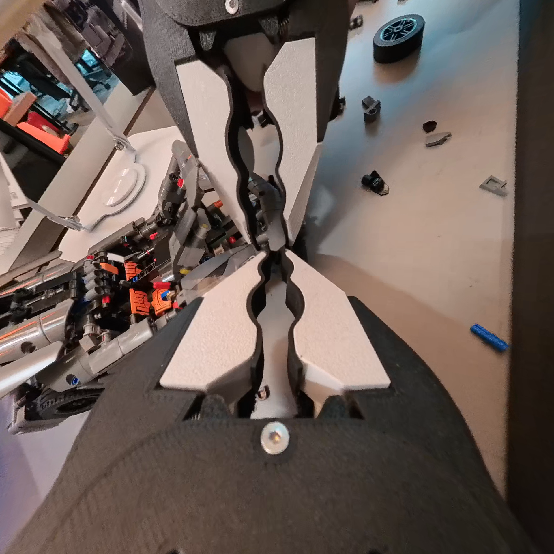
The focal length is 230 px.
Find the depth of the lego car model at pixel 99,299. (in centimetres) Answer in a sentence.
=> From the lens, the lego car model at pixel 99,299 is about 16.9 centimetres away.
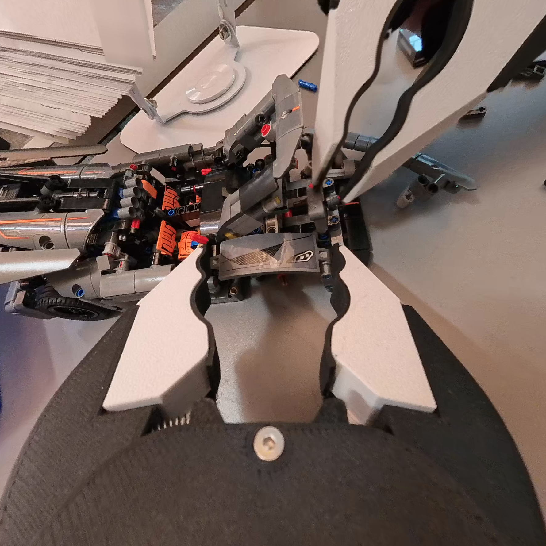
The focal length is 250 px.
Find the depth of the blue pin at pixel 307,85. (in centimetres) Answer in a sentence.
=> From the lens, the blue pin at pixel 307,85 is about 24.4 centimetres away.
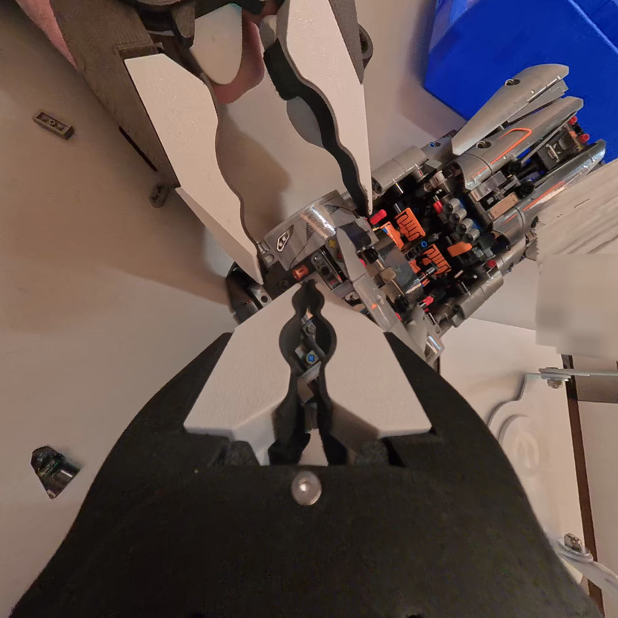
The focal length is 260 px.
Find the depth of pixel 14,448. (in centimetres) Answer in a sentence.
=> From the lens, pixel 14,448 is about 12.2 centimetres away.
